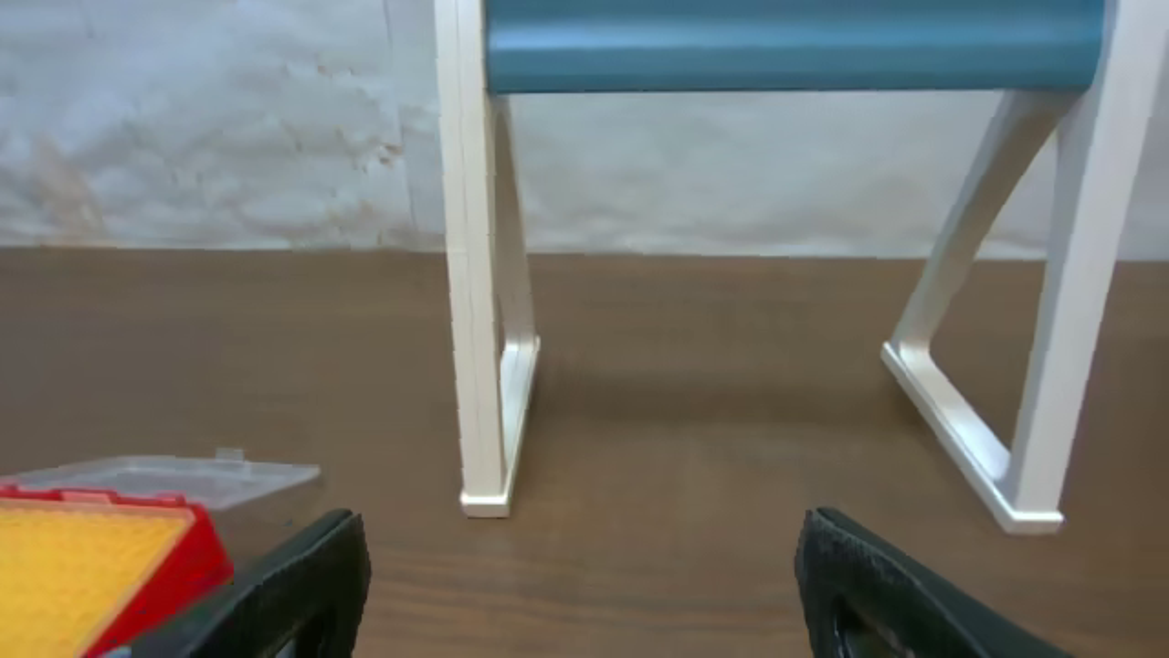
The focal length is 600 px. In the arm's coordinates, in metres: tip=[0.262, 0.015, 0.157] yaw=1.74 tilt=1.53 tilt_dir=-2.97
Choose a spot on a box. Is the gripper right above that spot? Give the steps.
Box: at (92, 560)
Going straight down, the gripper lands: below the picture
Gap right in the picture: about -0.195 m
Gap up in the picture: about 0.081 m
Picture right, in the arm's axes = (cos(yaw), sin(yaw)) = (cos(1.74), sin(1.74)) = (-0.168, 0.986)
Picture up, in the arm's axes = (-sin(yaw), cos(yaw)) = (-0.986, -0.168)
Move = gap right * picture right + gap up * picture up = -0.195 * (-0.168, 0.986) + 0.081 * (-0.986, -0.168) = (-0.047, -0.206) m
Target = tip + move = (0.262, 0.015) + (-0.047, -0.206) = (0.215, -0.191) m
Distance to move = sqrt((-0.047)^2 + (-0.206)^2) = 0.211 m
Lined up (within 0.02 m)? 0.211 >= 0.02, so no
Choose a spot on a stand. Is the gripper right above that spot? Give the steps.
Stand: at (768, 44)
Going straight down, the gripper lands: below the picture
Gap right in the picture: about 0.073 m
Gap up in the picture: about 0.201 m
Picture right, in the arm's axes = (cos(yaw), sin(yaw)) = (cos(1.74), sin(1.74)) = (-0.168, 0.986)
Picture up, in the arm's axes = (-sin(yaw), cos(yaw)) = (-0.986, -0.168)
Move = gap right * picture right + gap up * picture up = 0.073 * (-0.168, 0.986) + 0.201 * (-0.986, -0.168) = (-0.210, 0.038) m
Target = tip + move = (0.262, 0.015) + (-0.210, 0.038) = (0.052, 0.053) m
Distance to move = sqrt((-0.210)^2 + 0.038^2) = 0.213 m
Lined up (within 0.02 m)? 0.213 >= 0.02, so no
